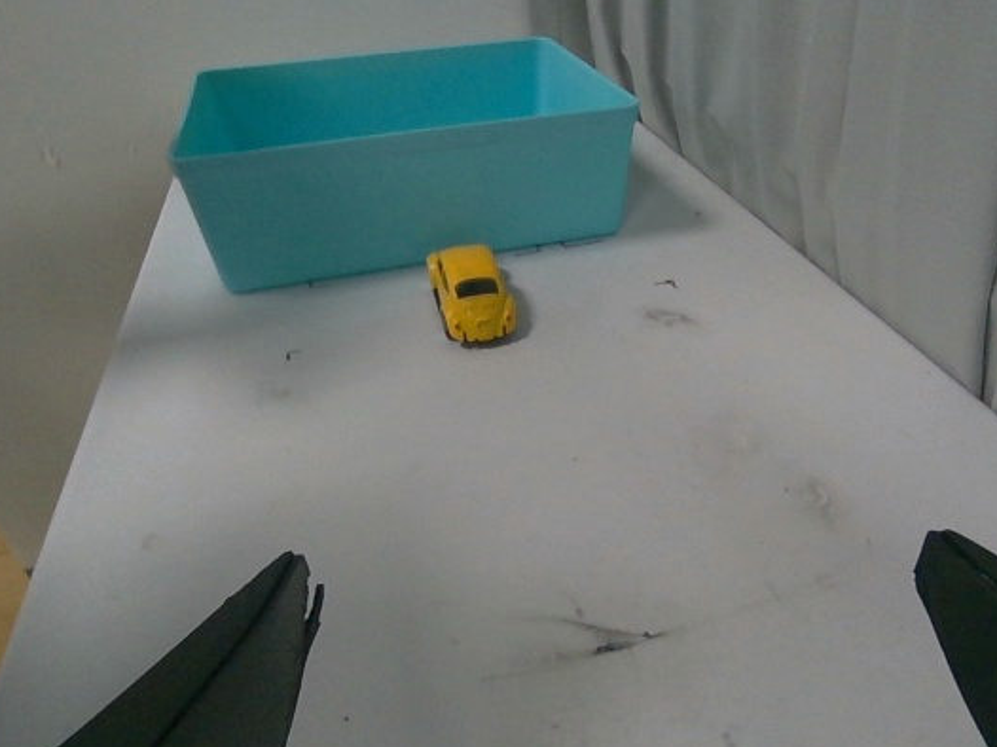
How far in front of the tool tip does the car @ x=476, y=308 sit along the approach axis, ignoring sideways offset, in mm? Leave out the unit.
362

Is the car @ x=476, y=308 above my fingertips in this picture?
Yes

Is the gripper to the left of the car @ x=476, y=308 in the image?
No

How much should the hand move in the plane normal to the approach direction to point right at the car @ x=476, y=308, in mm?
left 38, down 125

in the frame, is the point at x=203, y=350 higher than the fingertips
Yes

